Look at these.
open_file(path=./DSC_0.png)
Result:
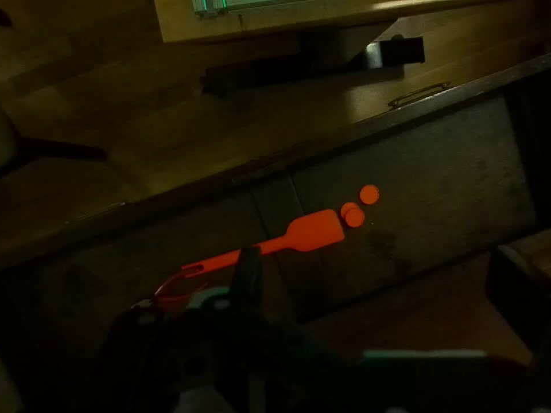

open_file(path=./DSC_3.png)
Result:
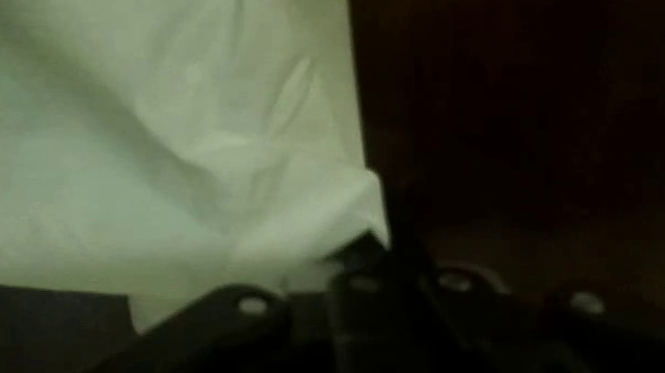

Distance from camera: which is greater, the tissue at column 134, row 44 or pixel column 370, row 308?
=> tissue at column 134, row 44
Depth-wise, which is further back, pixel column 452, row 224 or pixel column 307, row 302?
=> pixel column 452, row 224
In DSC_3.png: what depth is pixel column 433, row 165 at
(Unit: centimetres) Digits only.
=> 17.4
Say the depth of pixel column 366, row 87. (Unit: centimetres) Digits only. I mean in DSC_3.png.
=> 16.7
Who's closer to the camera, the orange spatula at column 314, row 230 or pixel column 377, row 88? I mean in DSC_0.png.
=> orange spatula at column 314, row 230
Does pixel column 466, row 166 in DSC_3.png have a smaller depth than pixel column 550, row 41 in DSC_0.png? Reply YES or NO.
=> YES
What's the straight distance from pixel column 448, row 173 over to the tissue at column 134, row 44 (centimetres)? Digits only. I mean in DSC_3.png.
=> 7.1
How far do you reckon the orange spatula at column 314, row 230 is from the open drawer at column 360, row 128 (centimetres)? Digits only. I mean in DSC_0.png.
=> 17.4
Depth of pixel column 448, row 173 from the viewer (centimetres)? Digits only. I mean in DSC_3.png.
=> 17.4
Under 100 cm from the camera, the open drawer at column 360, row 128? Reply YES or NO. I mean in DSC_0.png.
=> YES
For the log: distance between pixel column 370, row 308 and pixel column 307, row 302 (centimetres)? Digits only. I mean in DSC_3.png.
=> 1.3
